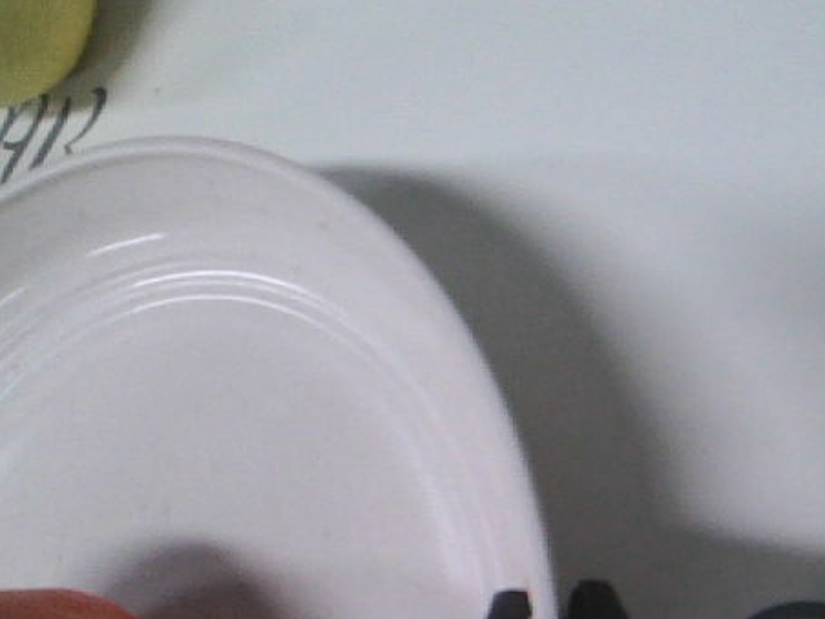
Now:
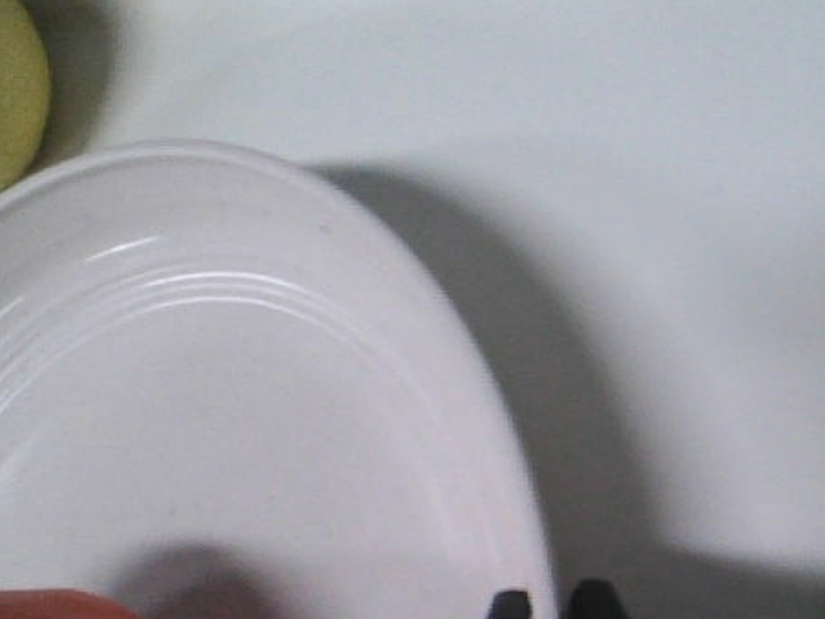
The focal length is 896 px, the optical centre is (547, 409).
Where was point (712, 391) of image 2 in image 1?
[745, 322]
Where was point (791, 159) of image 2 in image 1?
out of view
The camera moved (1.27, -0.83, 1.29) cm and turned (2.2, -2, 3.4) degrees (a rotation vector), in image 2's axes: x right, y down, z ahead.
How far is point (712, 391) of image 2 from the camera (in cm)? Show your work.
Match in image 1: (745, 322)
Lens distortion: small
Without the rotation = (745, 322) rotated by (-2.2, 2, -3.4) degrees = (773, 343)
Shift in x = 773 - 712 = 61 px
Pixels from centre = 773 - 547 = 226 px
Depth = (focal length * move right - pixels from centre * move ahead) / shift = (896 * 1.27 - 226 * 1.29) / 61 = (1137.92 - 291.54) / 61 = 846.38 / 61 = 13.9 cm
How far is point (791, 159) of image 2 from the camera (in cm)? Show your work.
Match in image 1: out of view, so can't triangulate
Depth ≈ 14.5 cm
